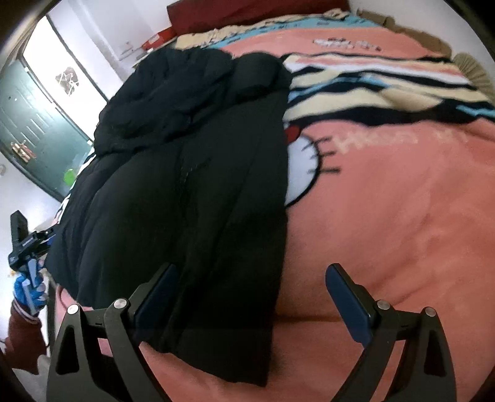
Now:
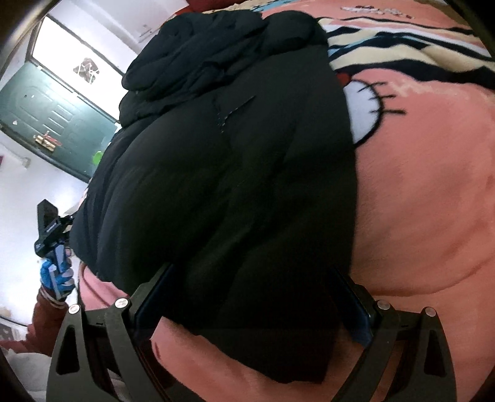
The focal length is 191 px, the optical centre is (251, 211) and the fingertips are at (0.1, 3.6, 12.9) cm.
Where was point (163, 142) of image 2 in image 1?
[136, 189]
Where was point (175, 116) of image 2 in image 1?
[145, 162]
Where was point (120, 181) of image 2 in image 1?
[99, 221]
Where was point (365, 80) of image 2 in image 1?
[311, 136]
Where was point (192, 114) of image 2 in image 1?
[160, 163]
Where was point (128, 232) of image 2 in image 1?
[109, 269]
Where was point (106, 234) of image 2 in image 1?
[88, 270]
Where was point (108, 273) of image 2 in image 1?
[90, 301]
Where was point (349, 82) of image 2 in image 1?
[297, 137]
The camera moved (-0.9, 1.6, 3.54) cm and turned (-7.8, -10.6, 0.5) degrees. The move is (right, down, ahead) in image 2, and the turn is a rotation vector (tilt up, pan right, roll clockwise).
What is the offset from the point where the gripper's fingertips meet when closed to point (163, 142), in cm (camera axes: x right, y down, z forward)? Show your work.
In image 1: (136, 189)
Lens distortion: too large to triangulate
Estimated depth ≈ 15.0 cm
Right of the camera ≈ -7.9 cm
Down from the camera ≈ -6.1 cm
Offset = (right, down, depth) − fingertips = (-7.9, -6.1, 15.0) − (0.1, 3.6, 12.9) = (-8.0, -9.7, 2.1) cm
Would the fingertips close on that exact spot? no
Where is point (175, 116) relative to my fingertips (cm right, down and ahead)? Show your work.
In image 1: (145, 162)
Lens distortion: too large to triangulate
Estimated depth ≈ 17.2 cm
Right of the camera ≈ -8.1 cm
Down from the camera ≈ -10.0 cm
Offset = (right, down, depth) − fingertips = (-8.1, -10.0, 17.2) − (0.1, 3.6, 12.9) = (-8.2, -13.6, 4.3) cm
Would the fingertips close on that exact spot? no
